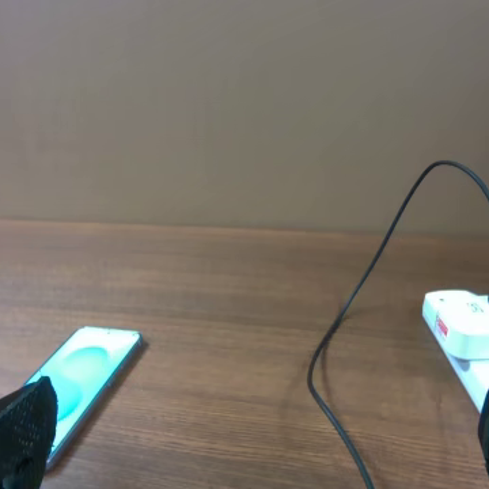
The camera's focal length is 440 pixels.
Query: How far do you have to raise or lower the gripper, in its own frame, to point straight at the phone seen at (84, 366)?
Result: Down 17.9 centimetres.
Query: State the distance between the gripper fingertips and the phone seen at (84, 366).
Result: 32.8 centimetres.
